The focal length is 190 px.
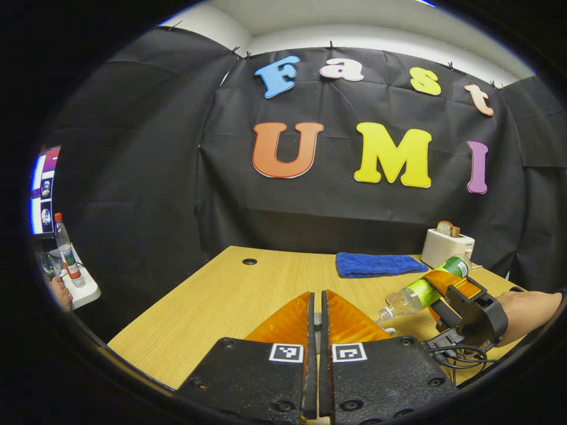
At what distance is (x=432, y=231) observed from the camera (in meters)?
0.558

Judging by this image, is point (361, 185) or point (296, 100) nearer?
point (361, 185)

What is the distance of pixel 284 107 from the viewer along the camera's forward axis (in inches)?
30.71

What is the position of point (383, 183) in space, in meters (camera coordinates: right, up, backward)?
(0.389, 0.135, -0.663)

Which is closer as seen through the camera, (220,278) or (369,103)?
(220,278)

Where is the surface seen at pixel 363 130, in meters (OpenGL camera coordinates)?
(0.320, 0.400, -0.672)

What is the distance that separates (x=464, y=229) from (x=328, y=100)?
93.9cm

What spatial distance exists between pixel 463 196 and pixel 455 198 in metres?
0.052

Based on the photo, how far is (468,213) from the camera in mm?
539

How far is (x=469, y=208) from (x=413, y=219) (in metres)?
0.323

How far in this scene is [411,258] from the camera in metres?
0.574

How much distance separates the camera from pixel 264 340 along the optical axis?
0.254 ft

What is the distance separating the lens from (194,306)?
0.352 metres

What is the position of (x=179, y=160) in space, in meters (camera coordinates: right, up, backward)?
(-0.479, 0.262, -0.730)

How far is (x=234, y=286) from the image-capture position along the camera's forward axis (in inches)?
18.55

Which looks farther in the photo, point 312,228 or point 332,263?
point 312,228

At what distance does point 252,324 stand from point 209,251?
629 mm

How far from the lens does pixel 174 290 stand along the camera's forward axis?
1.310 feet

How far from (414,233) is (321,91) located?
858 mm

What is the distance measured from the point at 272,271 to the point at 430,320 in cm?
48.6

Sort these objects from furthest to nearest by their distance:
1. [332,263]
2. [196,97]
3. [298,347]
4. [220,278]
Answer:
[196,97] → [332,263] → [220,278] → [298,347]

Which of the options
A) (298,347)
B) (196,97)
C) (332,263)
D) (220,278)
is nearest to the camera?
(298,347)

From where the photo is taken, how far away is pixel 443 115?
0.536 metres
